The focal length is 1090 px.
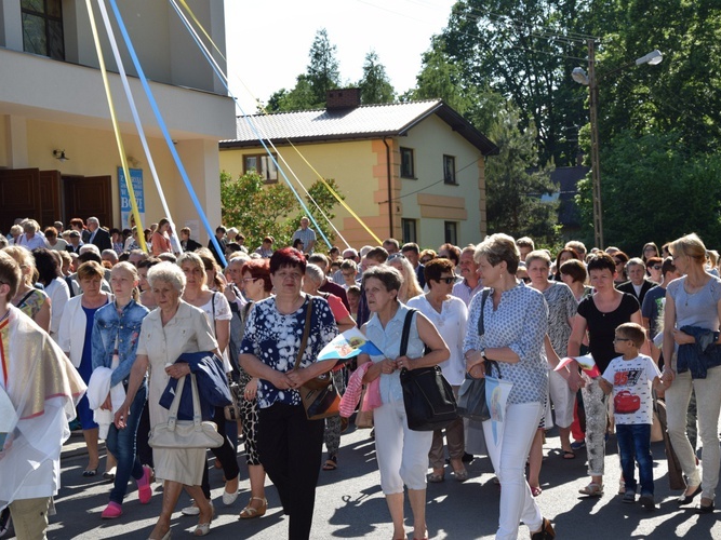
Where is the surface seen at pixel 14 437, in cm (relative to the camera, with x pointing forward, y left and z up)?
(547, 174, -84)

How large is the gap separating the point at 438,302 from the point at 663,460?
2817mm

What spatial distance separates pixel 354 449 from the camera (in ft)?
37.8

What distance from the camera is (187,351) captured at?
758 cm

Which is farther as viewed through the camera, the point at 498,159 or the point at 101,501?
the point at 498,159

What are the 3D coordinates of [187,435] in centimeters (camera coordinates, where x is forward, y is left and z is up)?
(738, 117, -113)

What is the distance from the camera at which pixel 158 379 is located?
7.61 meters

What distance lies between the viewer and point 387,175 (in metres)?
39.3

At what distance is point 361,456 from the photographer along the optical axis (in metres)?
11.1

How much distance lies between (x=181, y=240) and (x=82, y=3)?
22.9 ft

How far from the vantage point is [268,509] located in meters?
8.69

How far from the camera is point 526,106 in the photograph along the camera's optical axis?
73.2 meters

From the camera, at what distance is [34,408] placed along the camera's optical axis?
548 centimetres

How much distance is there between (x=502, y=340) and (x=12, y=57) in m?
16.5

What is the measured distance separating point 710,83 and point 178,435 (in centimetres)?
4814

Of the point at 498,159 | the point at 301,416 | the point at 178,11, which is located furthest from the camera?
the point at 498,159

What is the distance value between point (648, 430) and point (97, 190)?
61.7ft

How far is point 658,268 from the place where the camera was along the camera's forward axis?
14.7 metres

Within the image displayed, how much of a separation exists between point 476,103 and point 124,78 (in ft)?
140

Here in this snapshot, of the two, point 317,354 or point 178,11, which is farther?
point 178,11

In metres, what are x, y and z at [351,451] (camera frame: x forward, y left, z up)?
(11.38, 0.09, -1.91)

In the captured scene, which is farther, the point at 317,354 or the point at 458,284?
the point at 458,284

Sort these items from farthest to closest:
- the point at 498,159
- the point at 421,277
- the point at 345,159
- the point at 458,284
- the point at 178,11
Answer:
the point at 498,159
the point at 345,159
the point at 178,11
the point at 421,277
the point at 458,284
